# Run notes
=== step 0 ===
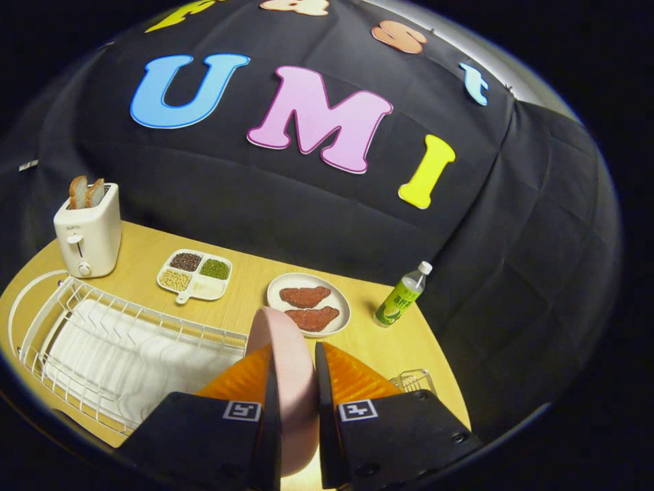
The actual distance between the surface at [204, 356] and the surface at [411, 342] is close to 0.478 m.
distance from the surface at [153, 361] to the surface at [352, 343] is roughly 0.385 m
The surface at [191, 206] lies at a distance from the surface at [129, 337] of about 0.428 m.
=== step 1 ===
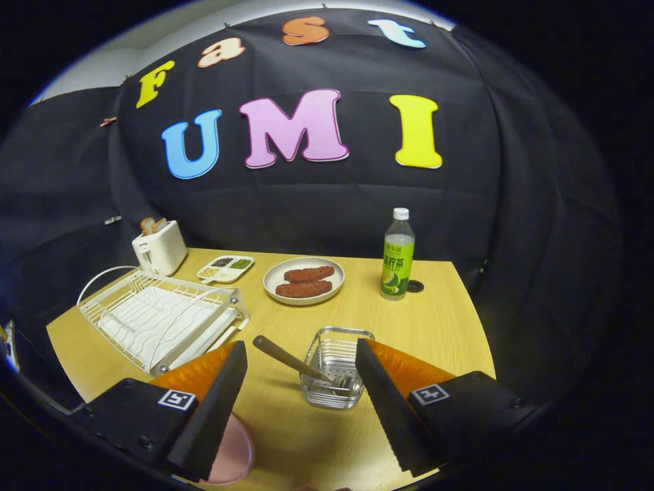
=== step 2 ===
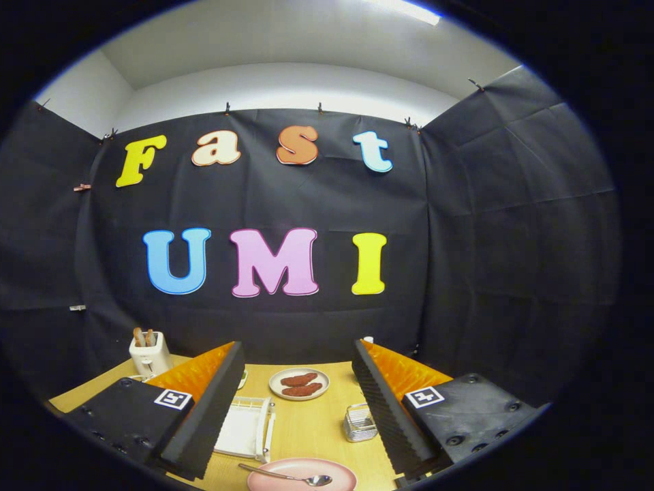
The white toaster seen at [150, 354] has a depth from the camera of 0.437 m.
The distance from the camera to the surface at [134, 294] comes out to 0.690 m.
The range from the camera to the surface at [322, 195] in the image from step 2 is 0.927 m.
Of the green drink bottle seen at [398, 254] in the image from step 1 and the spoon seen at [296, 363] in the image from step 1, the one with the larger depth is the green drink bottle.
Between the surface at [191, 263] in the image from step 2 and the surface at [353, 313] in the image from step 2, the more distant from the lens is the surface at [353, 313] in the image from step 2.
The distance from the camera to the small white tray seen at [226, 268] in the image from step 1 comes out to 0.596 m.
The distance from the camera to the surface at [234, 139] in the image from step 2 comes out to 0.859 m.
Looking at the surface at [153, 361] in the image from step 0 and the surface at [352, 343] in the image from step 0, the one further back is the surface at [352, 343] in the image from step 0.
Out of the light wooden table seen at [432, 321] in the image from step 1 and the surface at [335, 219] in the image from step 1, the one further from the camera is the surface at [335, 219] in the image from step 1.
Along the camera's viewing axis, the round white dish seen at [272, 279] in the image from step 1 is 0.540 m out.
